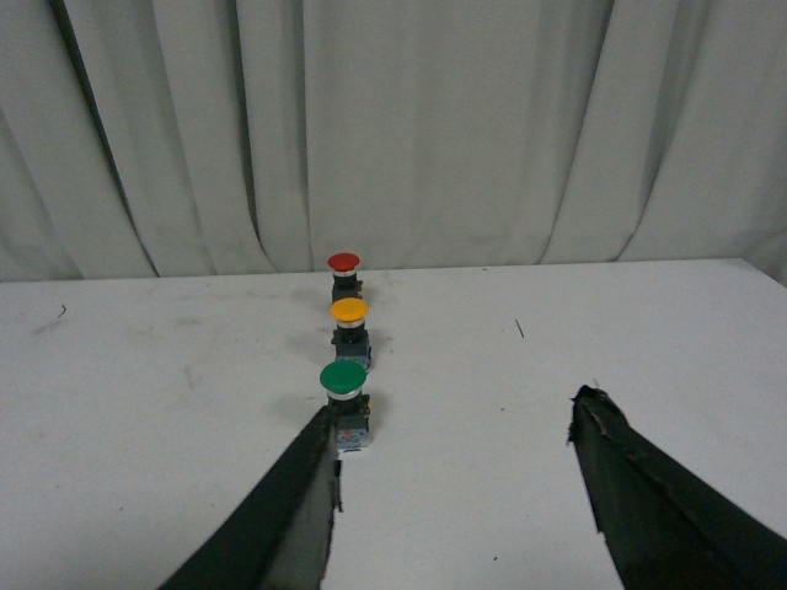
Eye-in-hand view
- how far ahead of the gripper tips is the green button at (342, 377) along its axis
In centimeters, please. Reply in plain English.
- The approach depth from the fingertips to the green button at (342, 377) is about 23.9 cm.
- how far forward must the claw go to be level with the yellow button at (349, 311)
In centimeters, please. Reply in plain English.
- The along-axis distance from the fingertips to the yellow button at (349, 311) works out to 33.9 cm.
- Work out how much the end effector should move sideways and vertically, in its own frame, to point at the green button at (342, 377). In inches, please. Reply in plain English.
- In gripper coordinates, pointing the fingers straight at the green button at (342, 377) calls for a shift of 2.0 in to the left and 7.3 in down.
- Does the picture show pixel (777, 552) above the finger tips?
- No.
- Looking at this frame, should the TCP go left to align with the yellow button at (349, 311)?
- yes
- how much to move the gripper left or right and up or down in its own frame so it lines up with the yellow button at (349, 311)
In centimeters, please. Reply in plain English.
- The alignment correction needed for the yellow button at (349, 311) in the tool frame is 5.4 cm to the left and 18.2 cm down.
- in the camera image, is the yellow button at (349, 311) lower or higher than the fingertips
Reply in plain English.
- In the camera image, the yellow button at (349, 311) appears higher than the fingertips.
